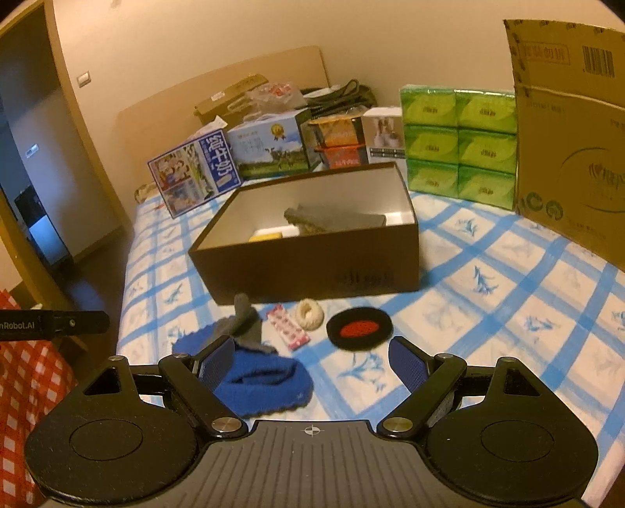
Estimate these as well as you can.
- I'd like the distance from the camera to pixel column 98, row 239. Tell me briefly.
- The camera is separated from pixel column 98, row 239 by 244.9 cm.
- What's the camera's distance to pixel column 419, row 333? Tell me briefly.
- Along the camera's viewing axis, pixel column 419, row 333 is 35.7 cm out.
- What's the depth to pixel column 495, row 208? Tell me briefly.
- From where the picture was taken, pixel column 495, row 208 is about 51.3 cm away.
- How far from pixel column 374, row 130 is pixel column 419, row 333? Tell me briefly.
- From pixel column 419, row 333 to pixel column 374, row 130 it is 54.5 cm.
